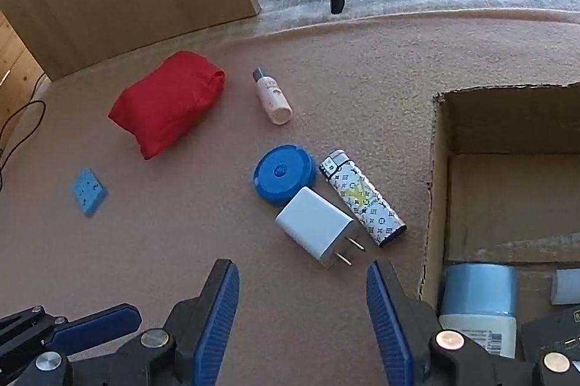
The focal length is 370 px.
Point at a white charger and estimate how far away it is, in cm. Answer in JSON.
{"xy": [317, 224], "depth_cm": 23.9}
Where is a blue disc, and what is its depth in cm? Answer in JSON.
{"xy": [287, 168], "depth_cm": 28.2}
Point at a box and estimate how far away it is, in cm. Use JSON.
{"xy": [545, 179], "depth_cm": 20.6}
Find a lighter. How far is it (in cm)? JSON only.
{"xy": [383, 224], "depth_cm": 23.4}
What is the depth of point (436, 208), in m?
0.182
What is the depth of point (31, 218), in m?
0.433
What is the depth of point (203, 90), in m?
0.351
